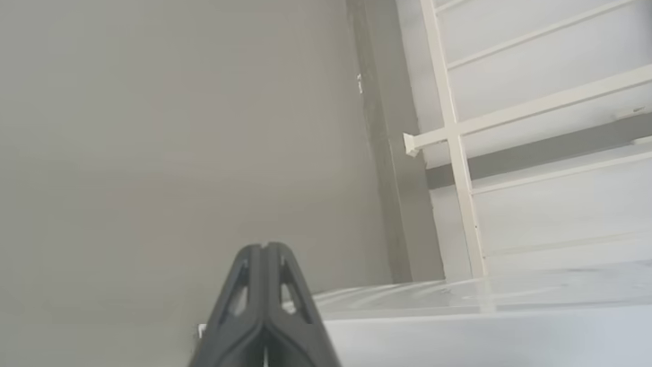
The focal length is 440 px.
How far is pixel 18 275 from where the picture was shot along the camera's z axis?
491 millimetres

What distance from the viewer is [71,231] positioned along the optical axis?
0.553 meters

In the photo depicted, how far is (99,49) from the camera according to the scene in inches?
24.64

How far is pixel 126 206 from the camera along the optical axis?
62.4cm

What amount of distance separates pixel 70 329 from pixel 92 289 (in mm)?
57

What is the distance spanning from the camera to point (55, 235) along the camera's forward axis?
1.753 ft

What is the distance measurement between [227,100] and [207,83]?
0.052 metres

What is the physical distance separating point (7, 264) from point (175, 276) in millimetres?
242

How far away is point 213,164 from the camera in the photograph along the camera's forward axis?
2.552ft

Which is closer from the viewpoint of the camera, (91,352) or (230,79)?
(91,352)

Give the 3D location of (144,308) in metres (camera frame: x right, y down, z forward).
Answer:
(-0.264, 0.184, 0.622)

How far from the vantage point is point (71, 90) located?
1.914 ft

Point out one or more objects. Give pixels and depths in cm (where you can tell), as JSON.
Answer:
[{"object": "white railing", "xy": [610, 84]}, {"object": "pale wall", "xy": [63, 90], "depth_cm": 57.3}]

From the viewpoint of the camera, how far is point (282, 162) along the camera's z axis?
0.923m

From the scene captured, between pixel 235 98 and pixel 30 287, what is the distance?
484 millimetres

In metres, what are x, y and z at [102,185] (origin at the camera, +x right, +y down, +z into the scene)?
(-0.318, 0.003, 0.598)

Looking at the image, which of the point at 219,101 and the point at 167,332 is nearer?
the point at 167,332

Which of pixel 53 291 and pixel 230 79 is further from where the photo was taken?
pixel 230 79
